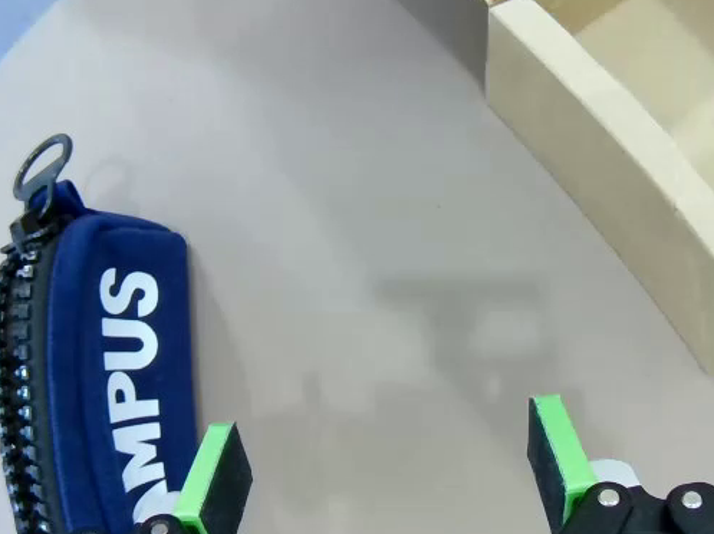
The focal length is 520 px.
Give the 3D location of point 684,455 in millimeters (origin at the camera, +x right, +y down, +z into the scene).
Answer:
(166, 96, 215)

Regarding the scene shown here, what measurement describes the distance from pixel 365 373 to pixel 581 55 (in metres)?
0.17

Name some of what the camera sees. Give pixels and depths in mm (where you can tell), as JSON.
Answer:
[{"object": "pencil case", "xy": [109, 381], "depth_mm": 208}, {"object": "zip ring", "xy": [46, 170]}]

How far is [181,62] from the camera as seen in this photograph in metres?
0.29

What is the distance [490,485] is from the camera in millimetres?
233

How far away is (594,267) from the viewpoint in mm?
236

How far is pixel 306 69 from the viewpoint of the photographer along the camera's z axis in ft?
0.91

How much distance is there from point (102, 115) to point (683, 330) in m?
0.36

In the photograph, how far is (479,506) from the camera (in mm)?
232

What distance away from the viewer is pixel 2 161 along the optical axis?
31.7 centimetres

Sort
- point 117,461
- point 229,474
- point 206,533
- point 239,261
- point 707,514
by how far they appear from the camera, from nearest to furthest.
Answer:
point 707,514
point 206,533
point 229,474
point 117,461
point 239,261

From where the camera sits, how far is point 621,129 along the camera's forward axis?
0.16 m

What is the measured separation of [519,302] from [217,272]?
15.6cm

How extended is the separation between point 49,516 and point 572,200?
0.898 ft

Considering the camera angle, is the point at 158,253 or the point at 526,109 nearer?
the point at 526,109

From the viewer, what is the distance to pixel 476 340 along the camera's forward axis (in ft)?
0.80

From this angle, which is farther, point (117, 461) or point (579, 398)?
point (579, 398)

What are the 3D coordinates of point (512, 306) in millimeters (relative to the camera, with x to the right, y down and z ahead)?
(74, 19, 242)
